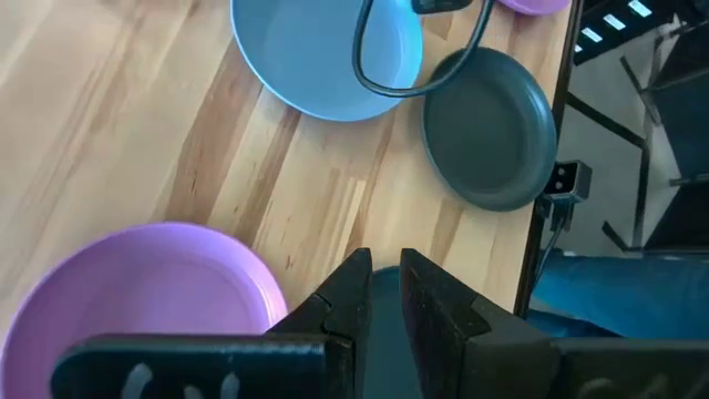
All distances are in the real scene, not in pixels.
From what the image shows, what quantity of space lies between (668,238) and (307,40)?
235.2cm

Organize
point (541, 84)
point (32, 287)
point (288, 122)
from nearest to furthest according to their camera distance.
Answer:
1. point (32, 287)
2. point (288, 122)
3. point (541, 84)

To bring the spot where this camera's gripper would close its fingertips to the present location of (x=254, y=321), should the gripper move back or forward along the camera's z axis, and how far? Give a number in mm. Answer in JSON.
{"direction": "forward", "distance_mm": 211}

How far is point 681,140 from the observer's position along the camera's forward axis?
202.5 centimetres

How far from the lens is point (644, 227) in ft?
6.34

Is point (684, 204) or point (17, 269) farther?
point (684, 204)

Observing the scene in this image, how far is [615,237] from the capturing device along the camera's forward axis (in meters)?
1.84

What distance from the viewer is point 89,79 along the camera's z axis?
299 millimetres

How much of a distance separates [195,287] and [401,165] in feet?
0.79

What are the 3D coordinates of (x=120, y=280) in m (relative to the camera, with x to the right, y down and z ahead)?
(-0.190, 0.063, 0.286)

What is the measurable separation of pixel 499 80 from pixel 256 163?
1.050ft

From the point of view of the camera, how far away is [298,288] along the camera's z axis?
344mm

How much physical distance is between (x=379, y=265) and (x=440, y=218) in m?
0.09

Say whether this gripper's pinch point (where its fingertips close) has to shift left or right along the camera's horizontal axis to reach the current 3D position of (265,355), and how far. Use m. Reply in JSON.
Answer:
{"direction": "left", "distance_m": 0.019}

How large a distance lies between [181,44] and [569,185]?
0.45 meters

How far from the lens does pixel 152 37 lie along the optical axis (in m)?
0.32

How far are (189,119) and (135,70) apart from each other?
0.197ft

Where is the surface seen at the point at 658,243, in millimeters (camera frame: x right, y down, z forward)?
(1650, 222, 1940)

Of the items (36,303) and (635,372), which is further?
(36,303)

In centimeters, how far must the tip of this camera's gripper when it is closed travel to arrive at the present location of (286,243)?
24.9

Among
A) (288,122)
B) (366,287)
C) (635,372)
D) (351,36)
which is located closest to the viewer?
(635,372)

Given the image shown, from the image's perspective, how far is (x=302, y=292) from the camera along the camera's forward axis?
34.6 cm

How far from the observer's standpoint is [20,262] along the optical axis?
0.27 metres

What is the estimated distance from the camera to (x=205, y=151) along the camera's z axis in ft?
1.07

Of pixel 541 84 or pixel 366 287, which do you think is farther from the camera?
pixel 541 84

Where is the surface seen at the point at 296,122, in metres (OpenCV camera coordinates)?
(-0.061, -0.081, 0.362)

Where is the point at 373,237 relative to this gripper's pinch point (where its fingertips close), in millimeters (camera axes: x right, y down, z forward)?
(8, 18, 269)
